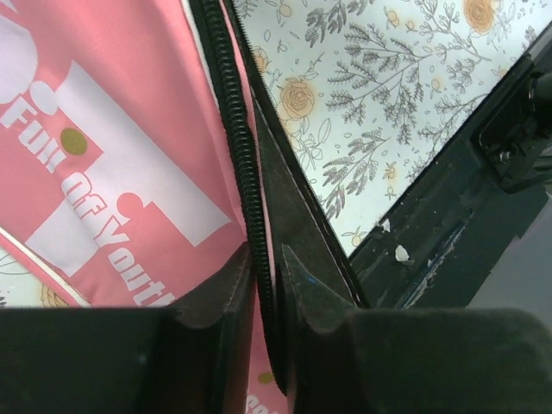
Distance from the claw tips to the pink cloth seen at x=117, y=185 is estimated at 9.9 centimetres.
